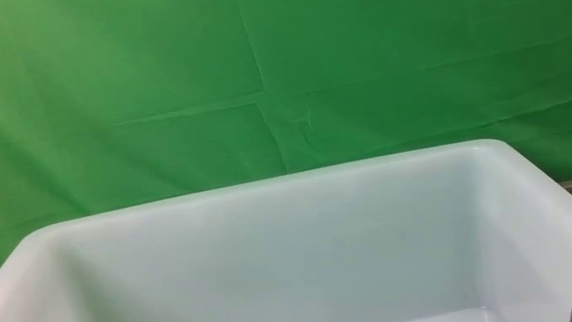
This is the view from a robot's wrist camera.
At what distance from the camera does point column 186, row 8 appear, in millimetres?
Estimated at 664 millimetres.
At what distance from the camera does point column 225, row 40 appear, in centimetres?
It's roughly 66.9 centimetres from the lens.
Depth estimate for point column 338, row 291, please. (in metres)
Its depth is about 0.669 metres.
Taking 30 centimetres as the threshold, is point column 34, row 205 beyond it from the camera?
Yes.
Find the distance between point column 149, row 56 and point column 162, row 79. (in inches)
Best guess: 0.9 inches.
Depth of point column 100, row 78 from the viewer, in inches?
Looks like 26.8 inches.
